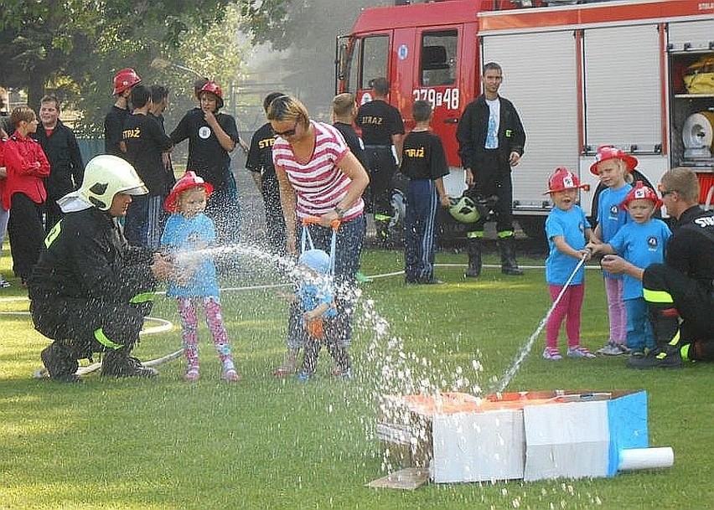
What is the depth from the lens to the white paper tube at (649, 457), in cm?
932.7
